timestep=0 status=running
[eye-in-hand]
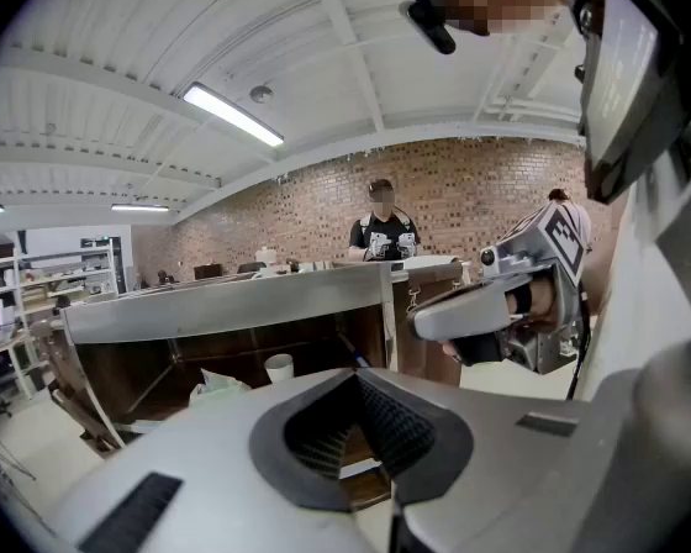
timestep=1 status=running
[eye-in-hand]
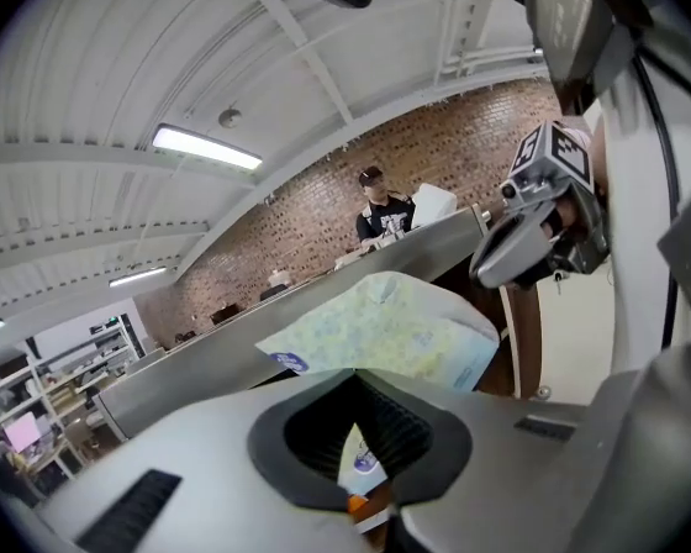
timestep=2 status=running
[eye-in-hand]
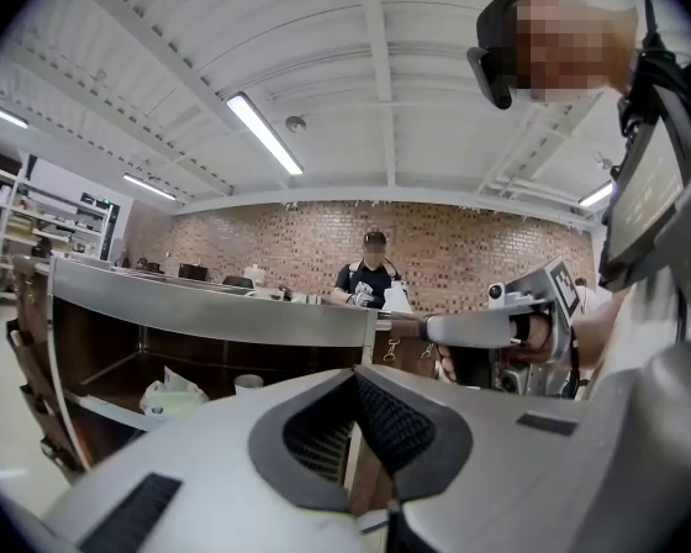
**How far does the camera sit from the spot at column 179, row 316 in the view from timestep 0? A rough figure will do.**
Approx. 0.2 m

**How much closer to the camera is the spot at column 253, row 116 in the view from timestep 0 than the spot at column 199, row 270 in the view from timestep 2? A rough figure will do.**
1.3 m

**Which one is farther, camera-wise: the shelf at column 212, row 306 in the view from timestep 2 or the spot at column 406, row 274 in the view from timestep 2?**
The spot at column 406, row 274 in the view from timestep 2

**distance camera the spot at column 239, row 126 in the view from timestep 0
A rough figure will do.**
Approx. 1.2 m

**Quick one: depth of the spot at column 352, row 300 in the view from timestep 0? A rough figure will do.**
Approx. 0.3 m

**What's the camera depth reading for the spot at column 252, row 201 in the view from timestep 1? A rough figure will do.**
Approx. 2.3 m

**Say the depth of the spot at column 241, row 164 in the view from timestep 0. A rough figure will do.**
Approx. 2.4 m

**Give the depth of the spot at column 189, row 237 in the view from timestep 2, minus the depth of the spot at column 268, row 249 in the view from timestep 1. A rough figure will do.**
0.4 m

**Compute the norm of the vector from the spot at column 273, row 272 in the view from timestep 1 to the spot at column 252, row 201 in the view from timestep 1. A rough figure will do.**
Approx. 1.0 m

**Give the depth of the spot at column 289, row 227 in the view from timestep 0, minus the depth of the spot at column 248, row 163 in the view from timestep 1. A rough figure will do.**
0.8 m

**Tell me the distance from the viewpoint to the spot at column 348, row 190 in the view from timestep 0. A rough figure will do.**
Approx. 2.1 m

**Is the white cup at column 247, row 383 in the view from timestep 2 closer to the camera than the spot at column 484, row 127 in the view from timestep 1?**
Yes

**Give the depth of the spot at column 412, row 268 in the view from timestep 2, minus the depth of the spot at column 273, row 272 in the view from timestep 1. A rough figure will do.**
-0.3 m

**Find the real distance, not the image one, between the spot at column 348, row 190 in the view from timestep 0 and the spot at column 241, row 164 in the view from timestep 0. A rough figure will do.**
Approx. 1.8 m

